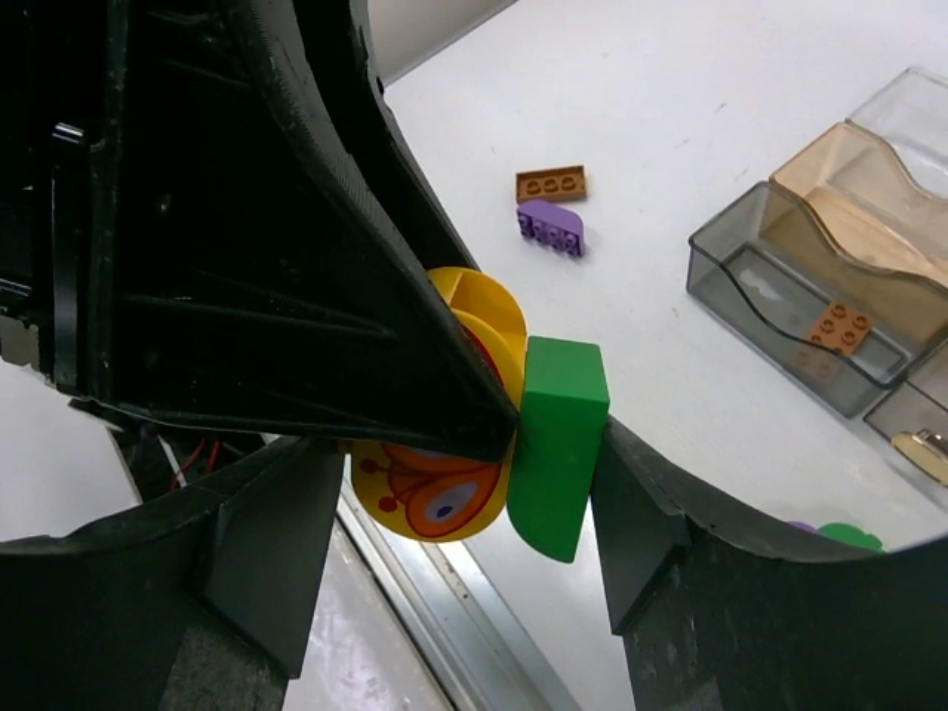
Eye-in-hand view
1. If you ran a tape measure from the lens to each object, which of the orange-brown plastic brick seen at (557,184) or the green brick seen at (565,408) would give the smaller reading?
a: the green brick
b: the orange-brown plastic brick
a: the green brick
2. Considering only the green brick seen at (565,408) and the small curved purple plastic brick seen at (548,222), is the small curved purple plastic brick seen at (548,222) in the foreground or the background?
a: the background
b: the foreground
a: the background
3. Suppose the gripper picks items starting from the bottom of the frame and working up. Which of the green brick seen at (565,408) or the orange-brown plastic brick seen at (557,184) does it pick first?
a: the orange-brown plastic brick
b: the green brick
b: the green brick
